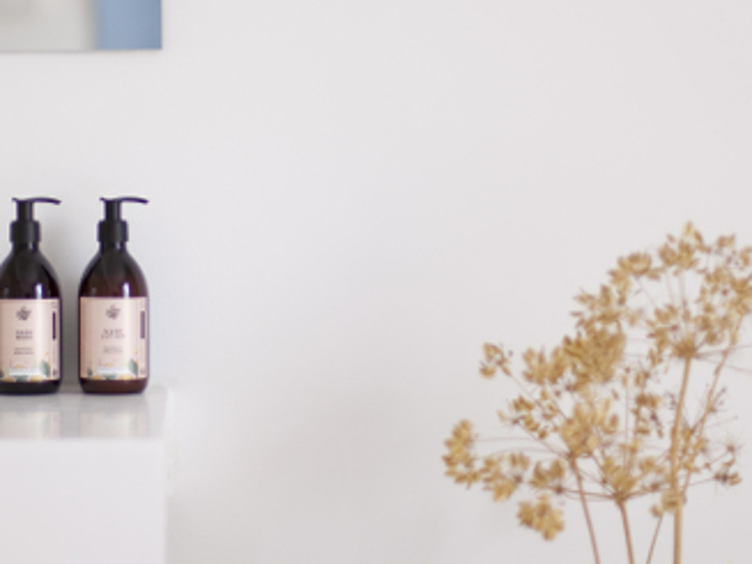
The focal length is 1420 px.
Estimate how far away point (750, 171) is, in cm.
144.5
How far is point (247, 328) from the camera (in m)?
1.441
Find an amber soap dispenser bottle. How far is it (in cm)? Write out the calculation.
Location: (113, 311)
Edges: (113, 392), (116, 199)
Apparent size = √((116 − 113)² + (392 − 199)²) = 193 px
True size ≈ 18.1 cm
Depth = focal length × true size / apparent size = 1420 × 18.1 / 193 = 133.2 cm
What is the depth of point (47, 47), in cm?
143.9
